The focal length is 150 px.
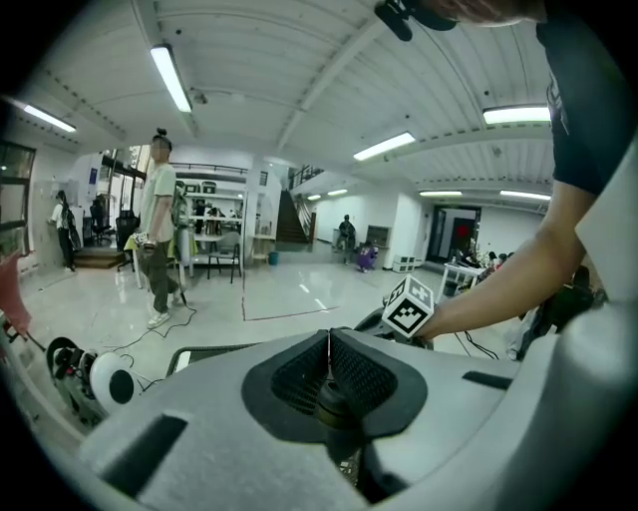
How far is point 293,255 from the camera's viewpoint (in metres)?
3.75

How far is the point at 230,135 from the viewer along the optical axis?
7.887 feet

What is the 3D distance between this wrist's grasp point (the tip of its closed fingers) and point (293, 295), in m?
2.14

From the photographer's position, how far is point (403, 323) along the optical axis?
9.27 inches

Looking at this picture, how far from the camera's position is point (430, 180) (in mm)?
3556

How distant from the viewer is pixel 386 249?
4.30 meters

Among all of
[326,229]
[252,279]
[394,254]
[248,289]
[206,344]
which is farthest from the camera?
[326,229]

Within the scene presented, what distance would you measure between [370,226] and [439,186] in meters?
2.39

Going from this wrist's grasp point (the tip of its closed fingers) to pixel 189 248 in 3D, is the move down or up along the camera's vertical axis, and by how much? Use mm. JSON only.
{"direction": "up", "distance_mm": 186}

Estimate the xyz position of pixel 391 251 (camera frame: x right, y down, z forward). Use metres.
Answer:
(1.933, -0.172, 4.255)

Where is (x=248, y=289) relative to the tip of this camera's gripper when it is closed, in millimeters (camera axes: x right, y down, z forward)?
(-1148, 438, 1960)

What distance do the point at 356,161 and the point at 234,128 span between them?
288.0cm

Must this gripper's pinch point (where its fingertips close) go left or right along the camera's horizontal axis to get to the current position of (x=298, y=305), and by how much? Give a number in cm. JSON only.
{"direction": "left", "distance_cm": 35.8}

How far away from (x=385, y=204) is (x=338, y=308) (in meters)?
3.60

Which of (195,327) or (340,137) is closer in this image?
(195,327)

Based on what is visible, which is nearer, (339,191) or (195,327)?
(195,327)

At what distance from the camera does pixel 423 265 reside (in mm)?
5559

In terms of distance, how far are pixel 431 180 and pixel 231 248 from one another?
520.5 centimetres

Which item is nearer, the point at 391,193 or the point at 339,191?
the point at 391,193

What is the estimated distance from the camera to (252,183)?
291.3cm

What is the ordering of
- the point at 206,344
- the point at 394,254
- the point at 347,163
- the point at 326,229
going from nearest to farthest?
1. the point at 206,344
2. the point at 347,163
3. the point at 394,254
4. the point at 326,229

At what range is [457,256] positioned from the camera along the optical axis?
227.3 cm

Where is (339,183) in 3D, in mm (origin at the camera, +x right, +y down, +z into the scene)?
(474, -2555, 4916)

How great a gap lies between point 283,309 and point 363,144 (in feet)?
10.88

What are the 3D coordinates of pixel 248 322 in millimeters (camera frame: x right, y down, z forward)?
(-791, 680, 1384)

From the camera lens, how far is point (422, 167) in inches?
117.14

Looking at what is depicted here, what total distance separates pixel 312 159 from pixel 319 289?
311.0cm
